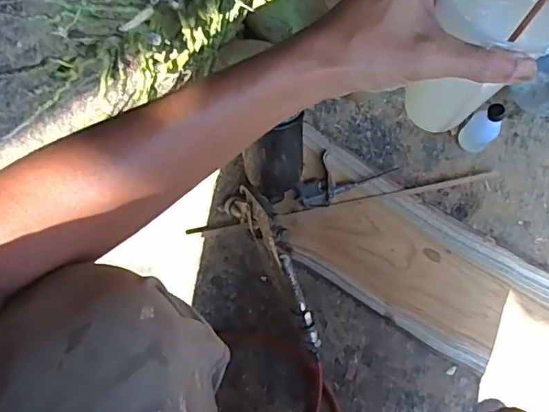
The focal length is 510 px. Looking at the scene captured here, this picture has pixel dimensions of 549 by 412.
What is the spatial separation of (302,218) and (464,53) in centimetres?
43.2

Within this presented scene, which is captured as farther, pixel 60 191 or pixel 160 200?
pixel 160 200

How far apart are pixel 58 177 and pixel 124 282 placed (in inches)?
2.78

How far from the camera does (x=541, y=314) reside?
2.079 feet

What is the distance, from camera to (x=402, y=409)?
0.650 m

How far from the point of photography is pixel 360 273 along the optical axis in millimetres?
682

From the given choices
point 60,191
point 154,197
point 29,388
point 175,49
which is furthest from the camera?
point 175,49

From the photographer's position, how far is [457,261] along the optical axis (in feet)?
2.198

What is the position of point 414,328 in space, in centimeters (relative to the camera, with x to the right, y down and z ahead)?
(18.6, 16.1, 65.9)

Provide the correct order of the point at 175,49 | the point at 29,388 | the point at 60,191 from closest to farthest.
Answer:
the point at 29,388, the point at 60,191, the point at 175,49

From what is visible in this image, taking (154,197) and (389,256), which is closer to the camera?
(154,197)

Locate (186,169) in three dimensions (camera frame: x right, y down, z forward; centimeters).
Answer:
(-5.5, -2.4, 32.9)

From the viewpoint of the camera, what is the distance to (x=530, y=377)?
2.078 ft

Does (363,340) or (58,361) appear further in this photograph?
(363,340)

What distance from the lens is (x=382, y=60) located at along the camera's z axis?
0.295m

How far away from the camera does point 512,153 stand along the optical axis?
0.695m

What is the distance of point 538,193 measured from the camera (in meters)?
0.682

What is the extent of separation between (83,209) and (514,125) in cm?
61.9

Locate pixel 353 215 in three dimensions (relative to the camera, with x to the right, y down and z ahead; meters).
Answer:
(0.111, 0.013, 0.687)

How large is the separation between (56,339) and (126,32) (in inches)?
16.74

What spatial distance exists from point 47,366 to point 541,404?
0.604 metres

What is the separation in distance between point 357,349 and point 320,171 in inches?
9.58

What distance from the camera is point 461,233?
2.206ft
